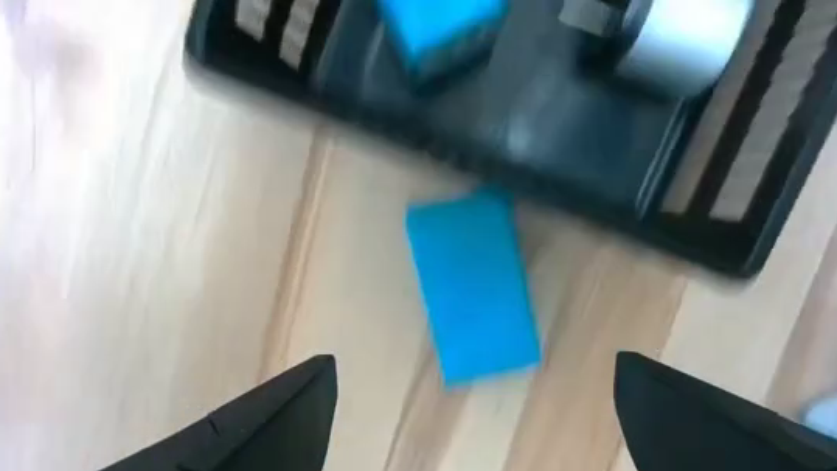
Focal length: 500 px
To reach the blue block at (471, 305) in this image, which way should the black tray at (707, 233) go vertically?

down

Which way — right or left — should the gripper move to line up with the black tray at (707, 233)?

right

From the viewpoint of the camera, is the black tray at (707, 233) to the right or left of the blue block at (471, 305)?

right

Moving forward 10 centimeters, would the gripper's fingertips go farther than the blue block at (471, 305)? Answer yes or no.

yes

